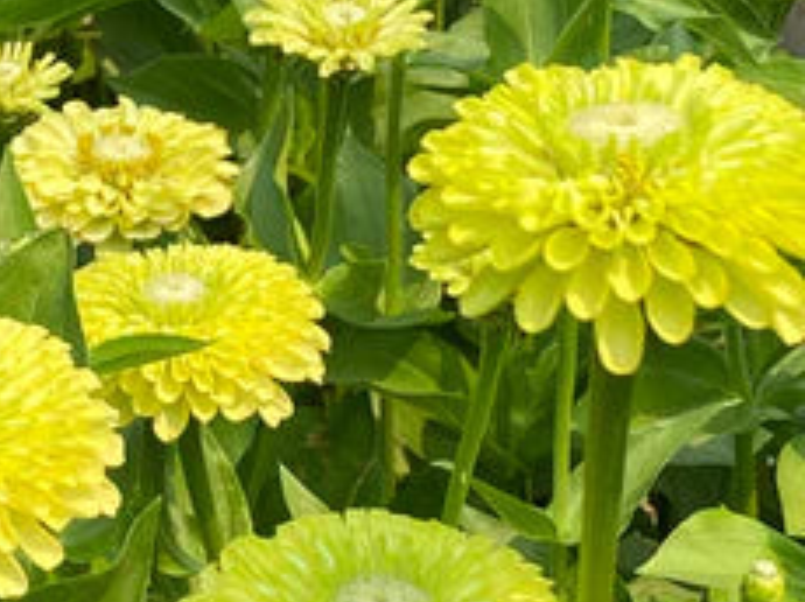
Looking at this picture, how long is the flower center at <624, 124>? [mm]

I'd put the flower center at <624, 124> at 26 millimeters.

